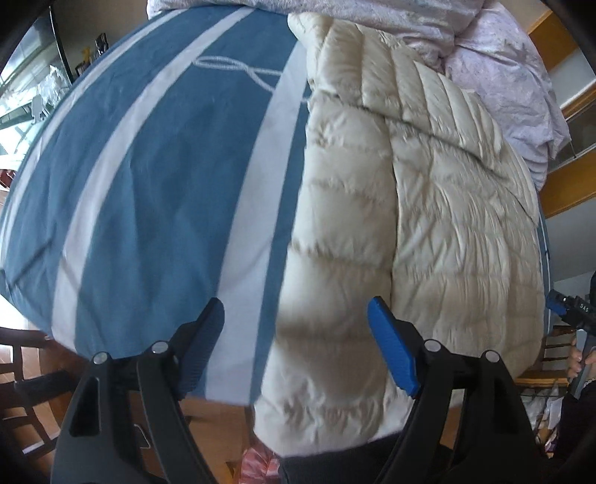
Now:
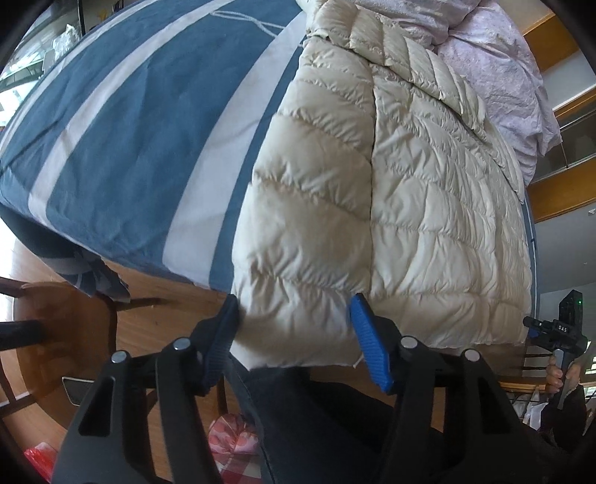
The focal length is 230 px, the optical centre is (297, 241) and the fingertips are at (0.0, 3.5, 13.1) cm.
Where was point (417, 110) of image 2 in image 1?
[438, 174]
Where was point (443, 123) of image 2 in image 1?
[463, 179]
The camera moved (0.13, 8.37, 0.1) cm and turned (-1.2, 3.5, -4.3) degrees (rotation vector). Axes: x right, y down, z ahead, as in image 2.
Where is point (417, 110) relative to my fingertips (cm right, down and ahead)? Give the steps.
Same point in image 1: (438, 174)
Lens distortion: too large to triangulate
Depth by eye ≈ 19.3 cm
Right of the camera ≈ 13.0 cm
Down from the camera ≈ -14.2 cm
Offset = (right, down, depth) - fingertips = (13.0, -14.2, 19.3) - (0.0, 3.5, 13.1) = (13.0, -17.7, 6.2) cm
Would the fingertips close on that exact spot? no
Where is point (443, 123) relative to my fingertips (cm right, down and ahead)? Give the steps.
Same point in image 1: (463, 179)
Lens distortion: too large to triangulate
Depth by eye ≈ 20.7 cm
Right of the camera ≈ 17.5 cm
Down from the camera ≈ -14.2 cm
Offset = (right, down, depth) - fingertips = (17.5, -14.2, 20.7) - (0.0, 3.5, 13.1) = (17.5, -17.7, 7.6) cm
Would the fingertips close on that exact spot? no
